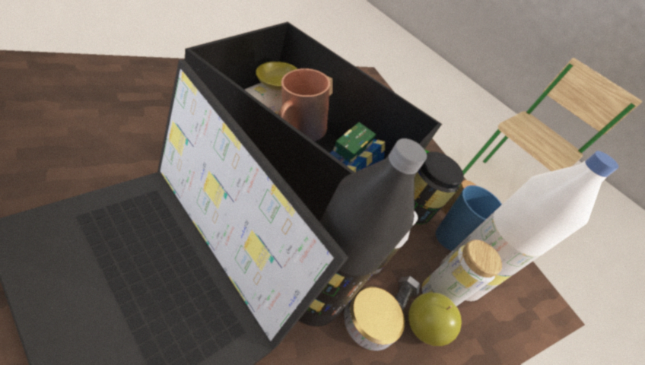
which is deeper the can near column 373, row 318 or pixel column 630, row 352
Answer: pixel column 630, row 352
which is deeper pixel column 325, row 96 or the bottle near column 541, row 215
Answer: pixel column 325, row 96
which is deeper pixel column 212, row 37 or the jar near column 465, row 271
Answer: pixel column 212, row 37
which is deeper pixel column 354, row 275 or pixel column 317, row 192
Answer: pixel column 317, row 192
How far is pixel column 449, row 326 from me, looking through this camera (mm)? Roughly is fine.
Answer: approx. 505 millimeters
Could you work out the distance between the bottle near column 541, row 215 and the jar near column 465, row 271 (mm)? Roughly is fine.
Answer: approx. 126 millimeters
